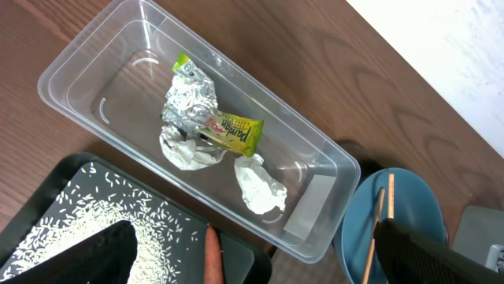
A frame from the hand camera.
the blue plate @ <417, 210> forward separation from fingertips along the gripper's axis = 26 cm
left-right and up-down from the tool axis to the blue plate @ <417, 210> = 28 cm to the right / 22 cm down
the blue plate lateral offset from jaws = 28 cm to the right
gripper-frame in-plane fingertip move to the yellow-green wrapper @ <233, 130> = 3 cm to the left / 6 cm down
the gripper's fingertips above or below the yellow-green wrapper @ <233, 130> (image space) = below
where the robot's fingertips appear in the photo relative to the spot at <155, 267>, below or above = above
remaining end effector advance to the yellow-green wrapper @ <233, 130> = 23 cm
